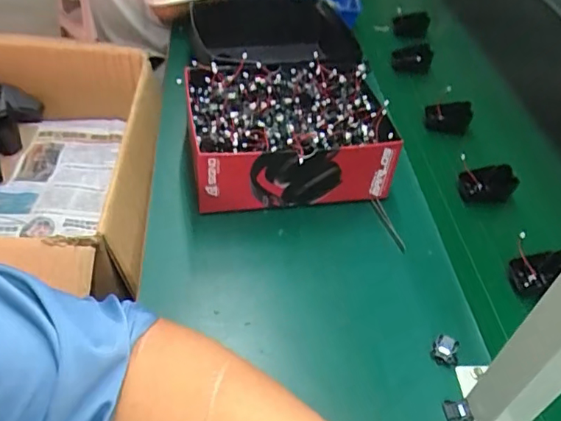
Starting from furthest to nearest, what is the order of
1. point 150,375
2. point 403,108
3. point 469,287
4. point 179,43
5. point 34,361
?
point 179,43, point 403,108, point 469,287, point 150,375, point 34,361

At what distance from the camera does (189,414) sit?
288 millimetres

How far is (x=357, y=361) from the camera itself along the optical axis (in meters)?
0.505

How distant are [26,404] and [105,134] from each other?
0.561m

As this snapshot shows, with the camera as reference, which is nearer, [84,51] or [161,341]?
[161,341]

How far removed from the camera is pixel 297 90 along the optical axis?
2.151 feet

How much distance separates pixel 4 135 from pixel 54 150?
0.212 feet

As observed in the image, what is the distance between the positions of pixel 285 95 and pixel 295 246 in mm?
184

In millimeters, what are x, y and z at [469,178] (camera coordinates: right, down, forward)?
(244, -41, 673)

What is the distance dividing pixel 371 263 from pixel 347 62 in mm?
281

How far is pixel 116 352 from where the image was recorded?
0.301m

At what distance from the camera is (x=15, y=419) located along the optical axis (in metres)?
0.263

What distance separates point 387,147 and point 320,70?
0.544 feet

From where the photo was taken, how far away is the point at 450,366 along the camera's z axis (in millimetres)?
499

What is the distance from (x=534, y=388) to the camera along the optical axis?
391 mm

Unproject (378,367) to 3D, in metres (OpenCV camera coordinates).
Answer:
(0.095, 0.151, 0.501)

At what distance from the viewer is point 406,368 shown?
0.499m

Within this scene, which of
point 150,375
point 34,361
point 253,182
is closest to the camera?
point 34,361

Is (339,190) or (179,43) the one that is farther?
(179,43)

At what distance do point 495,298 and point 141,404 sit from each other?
1.745 feet

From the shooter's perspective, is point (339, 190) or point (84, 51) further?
point (84, 51)

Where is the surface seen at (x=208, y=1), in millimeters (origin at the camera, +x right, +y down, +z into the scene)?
(-111, -323, 805)

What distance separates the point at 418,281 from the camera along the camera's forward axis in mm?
576
